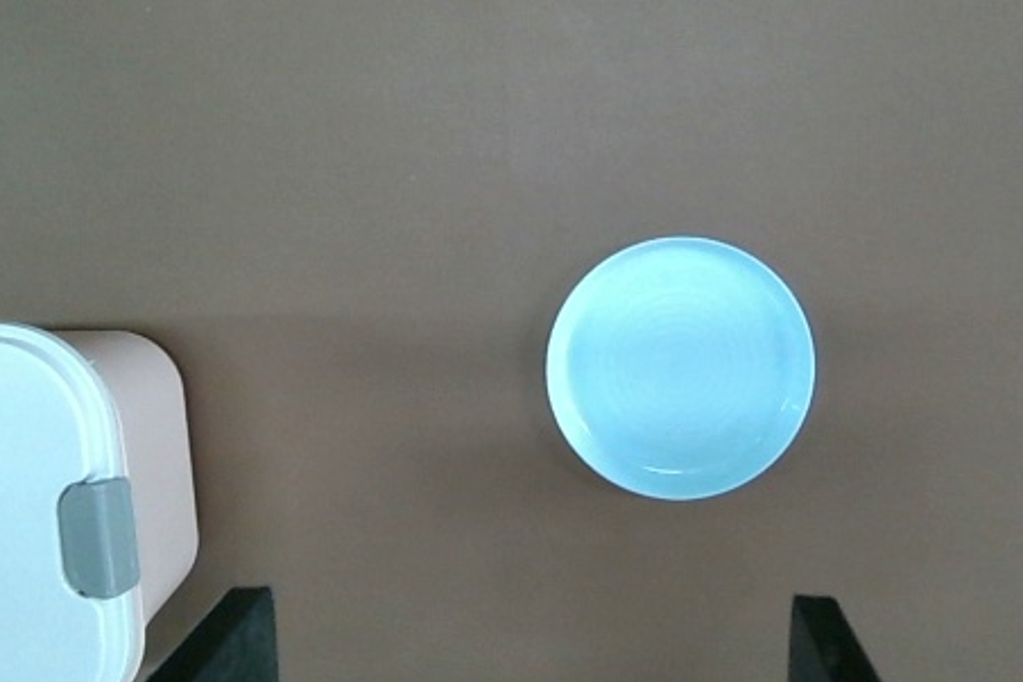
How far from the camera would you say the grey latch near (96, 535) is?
47.3 centimetres
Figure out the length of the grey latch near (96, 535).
6.7 centimetres
